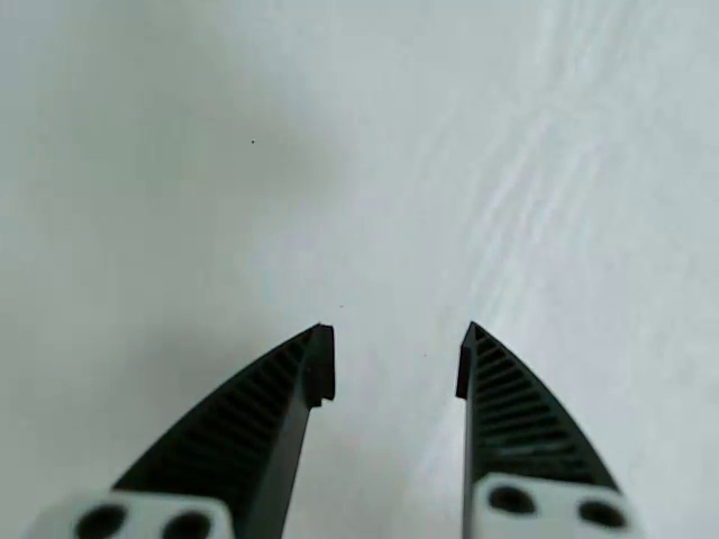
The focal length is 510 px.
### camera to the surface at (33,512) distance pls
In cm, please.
24.5 cm.

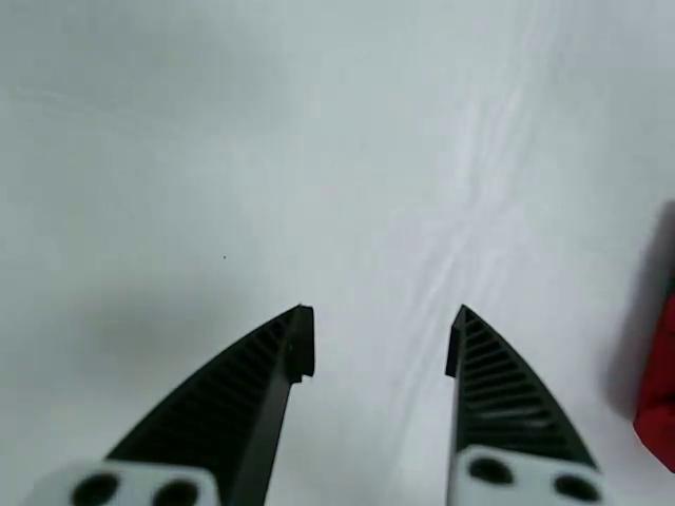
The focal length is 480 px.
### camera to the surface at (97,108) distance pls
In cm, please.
22.9 cm.

